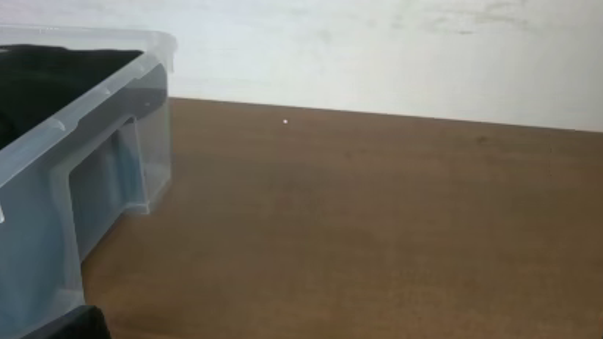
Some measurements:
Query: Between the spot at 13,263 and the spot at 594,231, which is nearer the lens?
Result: the spot at 13,263
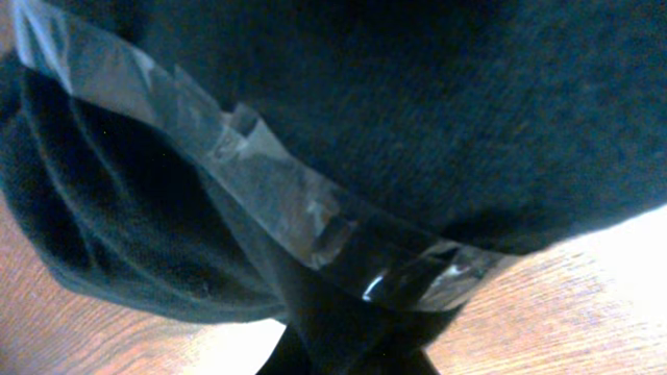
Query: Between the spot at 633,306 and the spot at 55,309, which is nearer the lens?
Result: the spot at 633,306
